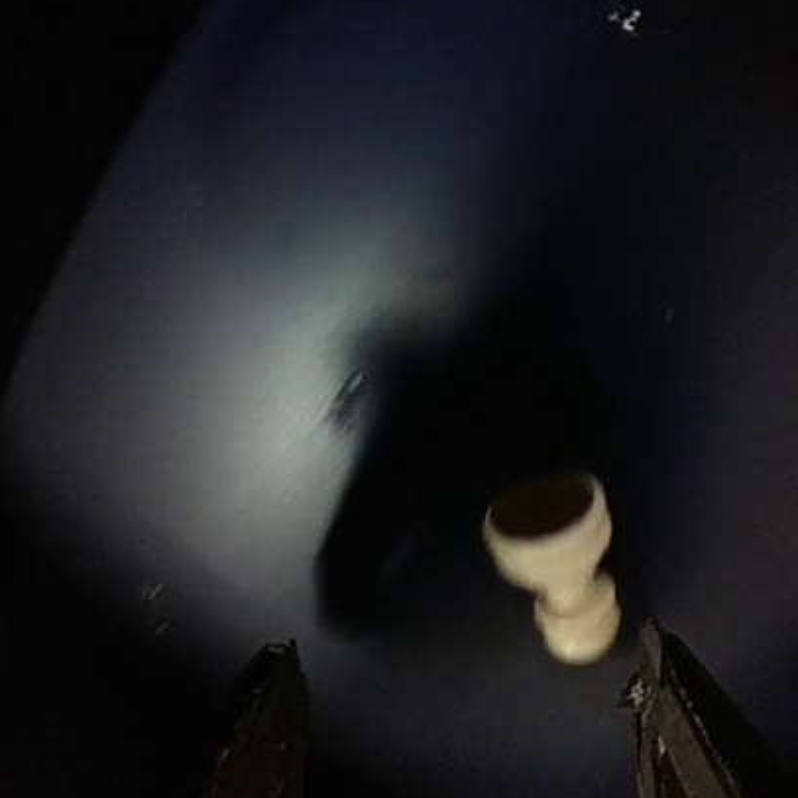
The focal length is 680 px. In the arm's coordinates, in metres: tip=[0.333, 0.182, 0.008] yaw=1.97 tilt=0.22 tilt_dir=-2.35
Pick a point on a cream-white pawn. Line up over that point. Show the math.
Cream-white pawn: at (549, 529)
Where the gripper would land: (471, 638)
Error right in the picture ≈ 0.011 m
Error up in the picture ≈ 0.024 m
Picture right, in the arm's axes = (cos(yaw), sin(yaw)) = (cos(1.97), sin(1.97)) = (-0.389, 0.921)
Picture up, in the arm's axes = (-sin(yaw), cos(yaw)) = (-0.921, -0.389)
Move = error right × picture right + error up × picture up = 0.011 × (-0.389, 0.921) + 0.024 × (-0.921, -0.389) = (-0.026, 0.001) m
Goal = tip + move = (0.333, 0.182) + (-0.026, 0.001) = (0.307, 0.183) m
Length of the move = √((-0.026)² + 0.001²) = 0.026 m
Lined up to begin with (within 0.02 m)? 0.026 ≥ 0.02, so no
